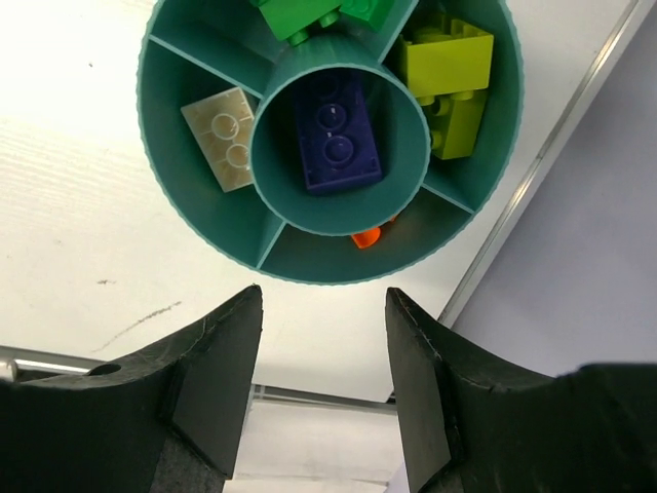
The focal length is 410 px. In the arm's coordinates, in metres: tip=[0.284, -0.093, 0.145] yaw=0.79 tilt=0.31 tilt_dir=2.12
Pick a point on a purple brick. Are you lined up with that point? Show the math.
Purple brick: at (336, 137)
Spot straight below the gripper: (315, 160)
Gap right in the image ≈ 0.009 m
Gap up in the image ≈ 0.041 m
Image right, in the arm's axes = (cos(yaw), sin(yaw)) = (cos(0.79), sin(0.79)) = (0.704, 0.710)
Image up, in the arm's axes = (-sin(yaw), cos(yaw)) = (-0.710, 0.704)
Move = gap right × image right + gap up × image up = 0.009 × (0.704, 0.710) + 0.041 × (-0.710, 0.704) = (-0.023, 0.035) m
Goal = tip + move = (0.284, -0.093) + (-0.023, 0.035) = (0.261, -0.058) m
Distance to move = √((-0.023)² + 0.035²) = 0.042 m
Lined up (within 0.02 m)? 0.042 ≥ 0.02, so no
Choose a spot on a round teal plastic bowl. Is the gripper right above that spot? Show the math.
Round teal plastic bowl: at (304, 257)
Spot straight below the gripper: (315, 160)
Gap right in the image ≈ -0.008 m
Gap up in the image ≈ -0.023 m
Image right, in the arm's axes = (cos(yaw), sin(yaw)) = (cos(0.79), sin(0.79)) = (0.704, 0.710)
Image up, in the arm's axes = (-sin(yaw), cos(yaw)) = (-0.710, 0.704)
Move = gap right × image right + gap up × image up = -0.008 × (0.704, 0.710) + (-0.023) × (-0.710, 0.704) = (0.011, -0.022) m
Goal = tip + move = (0.284, -0.093) + (0.011, -0.022) = (0.295, -0.115) m
Distance to move = √(0.011² + (-0.022)²) = 0.025 m
Lined up (within 0.02 m)? 0.025 ≥ 0.02, so no
